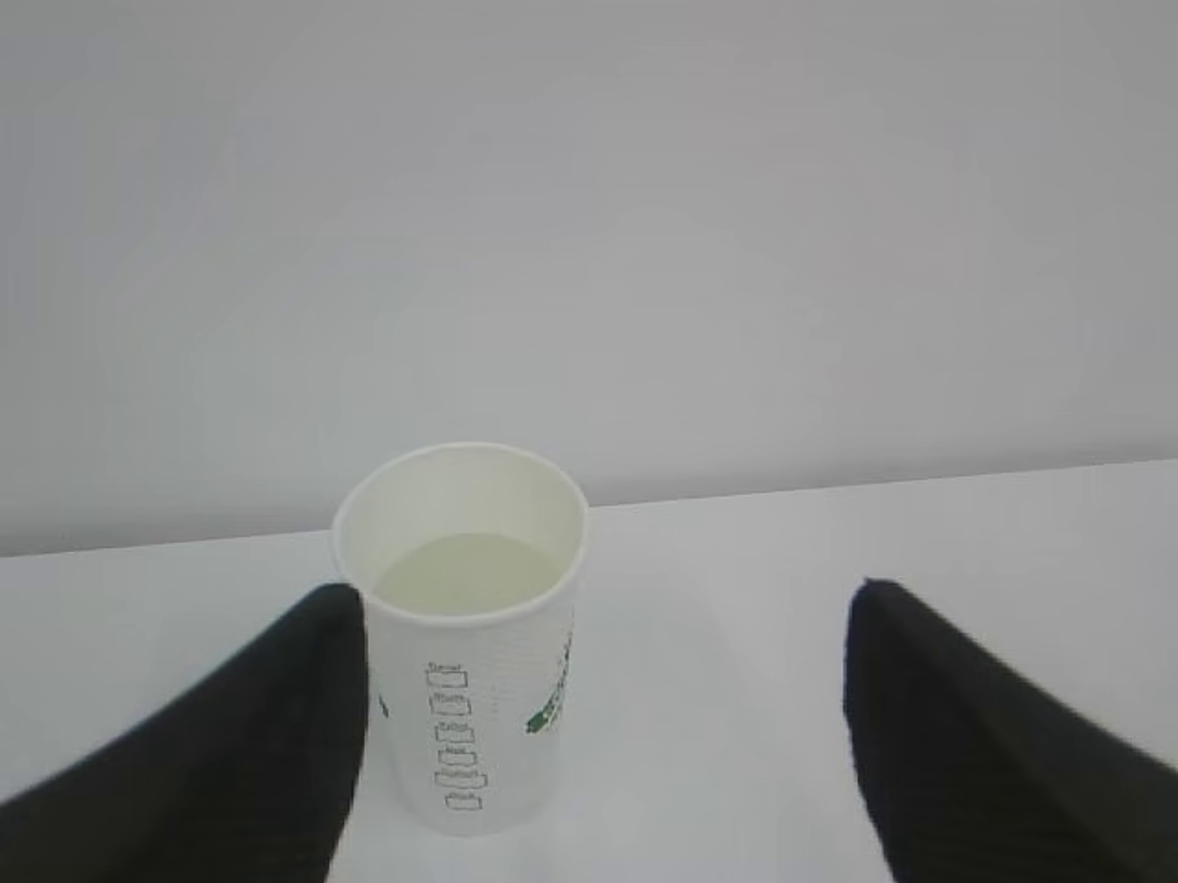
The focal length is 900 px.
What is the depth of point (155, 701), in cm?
36.4
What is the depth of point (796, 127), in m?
0.399
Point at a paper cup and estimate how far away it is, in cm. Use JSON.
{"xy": [468, 683], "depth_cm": 26.2}
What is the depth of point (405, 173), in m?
0.382
